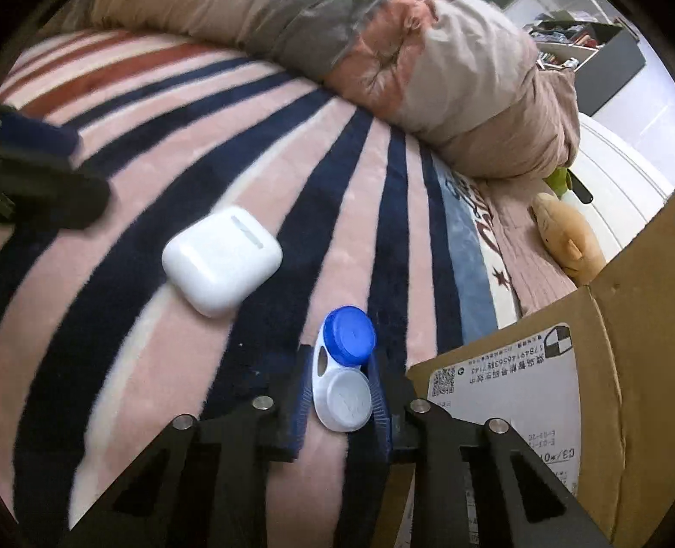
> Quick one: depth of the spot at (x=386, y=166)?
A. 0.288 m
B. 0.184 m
A. 0.288 m
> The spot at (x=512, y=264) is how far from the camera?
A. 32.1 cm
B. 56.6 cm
A. 32.1 cm
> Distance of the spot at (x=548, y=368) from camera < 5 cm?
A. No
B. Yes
A. No
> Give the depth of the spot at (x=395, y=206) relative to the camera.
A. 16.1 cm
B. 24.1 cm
B. 24.1 cm
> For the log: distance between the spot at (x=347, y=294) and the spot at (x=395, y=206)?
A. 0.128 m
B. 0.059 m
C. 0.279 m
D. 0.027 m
A. 0.128 m
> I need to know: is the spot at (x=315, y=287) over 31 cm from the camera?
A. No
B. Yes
A. No
